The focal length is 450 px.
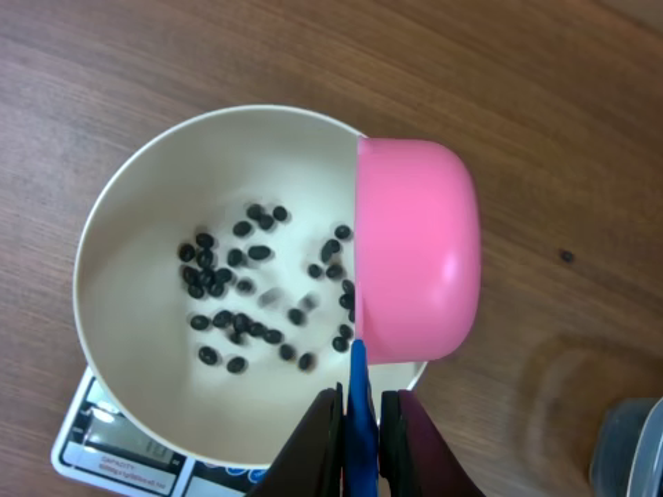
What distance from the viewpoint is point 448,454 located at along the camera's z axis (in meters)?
0.065

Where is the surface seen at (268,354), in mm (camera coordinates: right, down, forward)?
(-36, 62, 265)

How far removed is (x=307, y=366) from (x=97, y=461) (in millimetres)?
135

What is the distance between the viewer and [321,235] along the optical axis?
27.6 centimetres

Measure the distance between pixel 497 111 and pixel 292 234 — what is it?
19.7cm

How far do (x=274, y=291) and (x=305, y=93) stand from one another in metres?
0.154

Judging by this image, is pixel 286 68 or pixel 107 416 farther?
pixel 286 68

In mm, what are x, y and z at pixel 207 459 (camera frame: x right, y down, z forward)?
(-53, 91, 197)

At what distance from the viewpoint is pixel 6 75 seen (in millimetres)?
315

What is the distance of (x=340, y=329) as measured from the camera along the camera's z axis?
269 mm

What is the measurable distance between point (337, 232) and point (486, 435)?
182 millimetres

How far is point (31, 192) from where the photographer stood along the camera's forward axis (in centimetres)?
30.6

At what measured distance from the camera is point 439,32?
34.9 centimetres

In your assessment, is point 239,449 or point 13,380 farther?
point 13,380

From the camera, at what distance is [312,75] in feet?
1.097

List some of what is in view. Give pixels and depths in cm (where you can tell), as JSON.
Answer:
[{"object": "pink scoop", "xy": [413, 249]}, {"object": "white bowl", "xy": [138, 351], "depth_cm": 22.8}]

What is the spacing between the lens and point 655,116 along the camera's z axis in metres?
0.357

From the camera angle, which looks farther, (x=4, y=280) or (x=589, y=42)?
(x=589, y=42)
